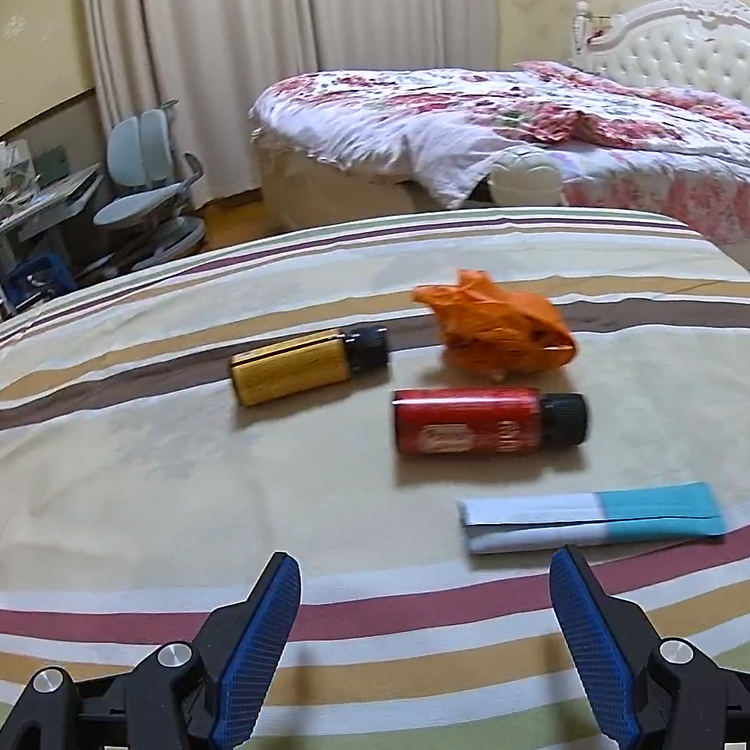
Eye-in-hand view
[request] With respect to the red bottle at <487, 420>, is the yellow bottle at <306, 365> on the right or the left as seen in the photo?
[reply] left
[request] Give the horizontal direction the flat white-and-teal packet has to move in to be centred in the image.
[reply] left
[request] Based on the photo, is the red bottle at <487, 420> too wide to grip with fingers that open to 0.96 centimetres?
[reply] yep
[request] Using the wrist camera's axes, express the position of the flat white-and-teal packet at <595, 520> relative to the crumpled orange bag at <502, 324> as left/right, up/down and forward/back distances. (in centimeters) Count right and down and forward as positive.
[reply] (2.4, 7.1, -3.6)
